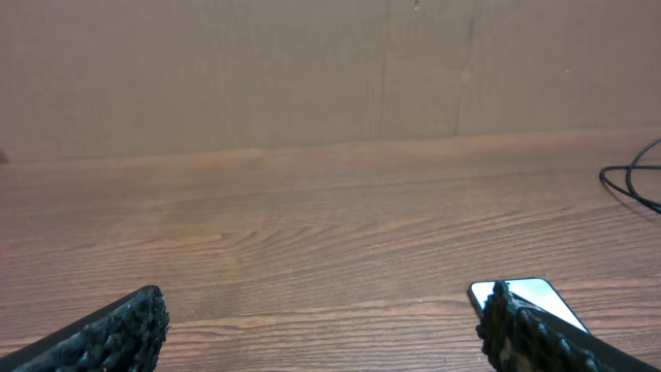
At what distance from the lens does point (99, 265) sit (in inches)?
13.91

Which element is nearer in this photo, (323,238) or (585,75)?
(323,238)

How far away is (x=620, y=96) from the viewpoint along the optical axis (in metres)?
0.634

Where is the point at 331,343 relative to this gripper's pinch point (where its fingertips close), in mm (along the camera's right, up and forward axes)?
(1, -92, 173)

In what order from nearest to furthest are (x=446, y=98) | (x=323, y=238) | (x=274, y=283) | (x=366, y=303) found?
(x=366, y=303)
(x=274, y=283)
(x=323, y=238)
(x=446, y=98)

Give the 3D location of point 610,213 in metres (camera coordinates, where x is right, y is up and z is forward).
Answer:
(0.346, -0.033, 0.411)

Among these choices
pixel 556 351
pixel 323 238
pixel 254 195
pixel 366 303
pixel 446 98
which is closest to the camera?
pixel 556 351

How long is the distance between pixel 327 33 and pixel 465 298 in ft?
1.443

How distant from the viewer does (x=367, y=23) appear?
0.538 m

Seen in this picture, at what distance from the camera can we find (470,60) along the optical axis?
22.83 inches

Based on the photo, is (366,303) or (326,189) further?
(326,189)

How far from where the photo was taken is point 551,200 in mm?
439

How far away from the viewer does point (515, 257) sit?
34.8cm

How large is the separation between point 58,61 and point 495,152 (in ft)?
2.370

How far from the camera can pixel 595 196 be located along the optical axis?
17.48 inches

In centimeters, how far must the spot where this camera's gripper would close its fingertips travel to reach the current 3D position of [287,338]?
20.2

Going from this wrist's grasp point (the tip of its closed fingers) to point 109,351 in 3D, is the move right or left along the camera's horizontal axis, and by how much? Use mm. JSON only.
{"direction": "left", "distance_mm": 47}

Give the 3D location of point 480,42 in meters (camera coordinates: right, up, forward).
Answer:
(0.255, 0.246, 0.568)

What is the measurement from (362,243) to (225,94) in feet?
1.191

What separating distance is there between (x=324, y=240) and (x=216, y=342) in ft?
0.505

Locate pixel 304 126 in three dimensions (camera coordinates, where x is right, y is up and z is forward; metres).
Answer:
(-0.049, 0.109, 0.607)

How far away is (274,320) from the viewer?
0.288 m

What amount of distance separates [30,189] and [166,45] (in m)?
0.298

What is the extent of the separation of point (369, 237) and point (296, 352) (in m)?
0.159

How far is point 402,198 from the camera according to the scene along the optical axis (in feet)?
1.478

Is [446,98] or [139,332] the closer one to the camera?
[139,332]

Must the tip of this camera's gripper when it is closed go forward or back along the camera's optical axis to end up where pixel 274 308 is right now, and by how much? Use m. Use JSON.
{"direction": "forward", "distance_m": 0.204}
